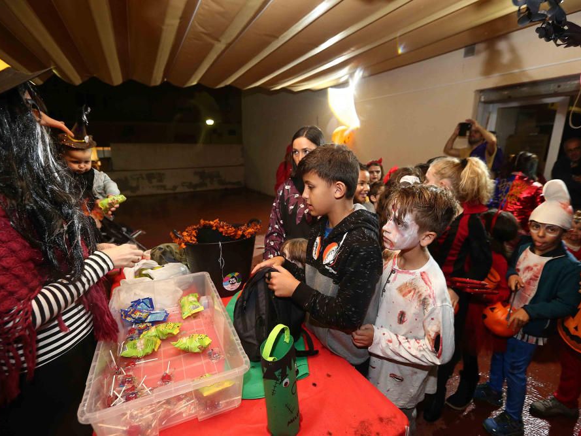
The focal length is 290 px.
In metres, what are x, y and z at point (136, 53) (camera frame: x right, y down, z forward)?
(-2.50, -2.68, 4.88)

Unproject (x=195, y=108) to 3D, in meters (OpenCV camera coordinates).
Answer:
(-3.83, -4.43, 11.98)

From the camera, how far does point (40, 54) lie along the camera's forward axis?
4.54 metres

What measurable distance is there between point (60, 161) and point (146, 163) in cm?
1106

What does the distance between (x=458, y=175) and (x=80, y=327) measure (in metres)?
2.08

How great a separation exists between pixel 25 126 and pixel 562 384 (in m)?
3.20

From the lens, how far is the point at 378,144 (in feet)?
17.6

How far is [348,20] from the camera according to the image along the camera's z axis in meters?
3.33

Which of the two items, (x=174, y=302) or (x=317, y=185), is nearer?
(x=317, y=185)

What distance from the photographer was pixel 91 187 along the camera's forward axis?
292cm

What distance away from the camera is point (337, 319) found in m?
1.12

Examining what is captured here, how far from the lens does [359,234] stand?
118 centimetres

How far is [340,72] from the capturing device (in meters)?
5.54

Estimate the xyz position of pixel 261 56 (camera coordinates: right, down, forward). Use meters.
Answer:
(-0.46, -2.66, 4.84)

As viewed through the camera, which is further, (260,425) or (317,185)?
(317,185)

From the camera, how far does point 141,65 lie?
5.61 metres

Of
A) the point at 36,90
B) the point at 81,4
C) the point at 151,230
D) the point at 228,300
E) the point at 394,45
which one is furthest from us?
the point at 151,230

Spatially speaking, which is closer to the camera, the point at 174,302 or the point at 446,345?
the point at 446,345

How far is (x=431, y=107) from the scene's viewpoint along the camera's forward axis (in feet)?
14.1

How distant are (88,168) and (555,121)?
4.86 m

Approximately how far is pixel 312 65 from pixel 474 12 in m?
2.80

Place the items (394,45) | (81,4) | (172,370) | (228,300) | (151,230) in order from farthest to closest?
(151,230), (394,45), (81,4), (228,300), (172,370)

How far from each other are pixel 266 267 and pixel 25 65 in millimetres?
6102
